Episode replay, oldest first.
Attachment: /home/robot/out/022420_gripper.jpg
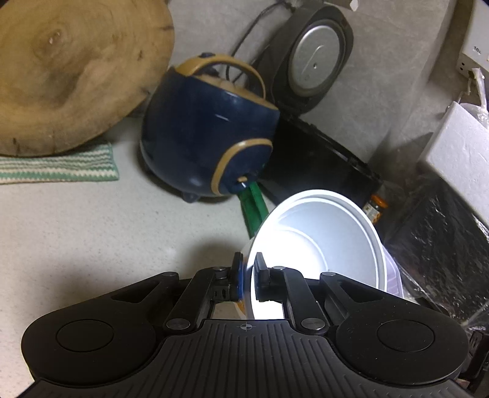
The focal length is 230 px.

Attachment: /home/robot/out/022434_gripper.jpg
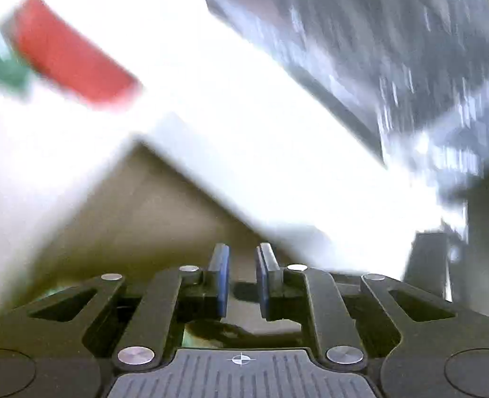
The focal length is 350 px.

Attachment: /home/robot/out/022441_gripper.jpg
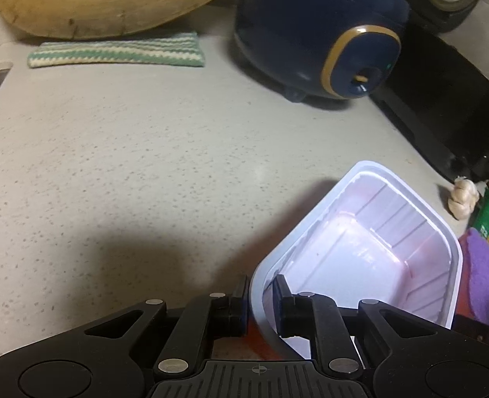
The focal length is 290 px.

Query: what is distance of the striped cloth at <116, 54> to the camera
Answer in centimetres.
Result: 31.4
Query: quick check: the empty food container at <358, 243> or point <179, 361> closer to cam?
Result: point <179, 361>
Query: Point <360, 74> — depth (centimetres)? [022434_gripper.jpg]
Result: 37.1
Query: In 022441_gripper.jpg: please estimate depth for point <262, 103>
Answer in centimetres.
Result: 34.6
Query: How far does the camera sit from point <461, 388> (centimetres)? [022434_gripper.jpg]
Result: 4.9
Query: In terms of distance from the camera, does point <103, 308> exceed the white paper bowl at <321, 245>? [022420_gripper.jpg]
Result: nope
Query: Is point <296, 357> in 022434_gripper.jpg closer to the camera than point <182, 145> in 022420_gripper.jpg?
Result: yep
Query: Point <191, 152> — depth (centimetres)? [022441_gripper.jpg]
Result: 25.7
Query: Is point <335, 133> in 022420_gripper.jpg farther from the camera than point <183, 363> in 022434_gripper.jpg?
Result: yep
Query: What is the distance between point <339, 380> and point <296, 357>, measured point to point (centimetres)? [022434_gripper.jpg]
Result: 1.1
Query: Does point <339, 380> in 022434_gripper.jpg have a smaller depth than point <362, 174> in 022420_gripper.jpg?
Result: yep
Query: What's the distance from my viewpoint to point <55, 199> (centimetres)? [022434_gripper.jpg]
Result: 19.0
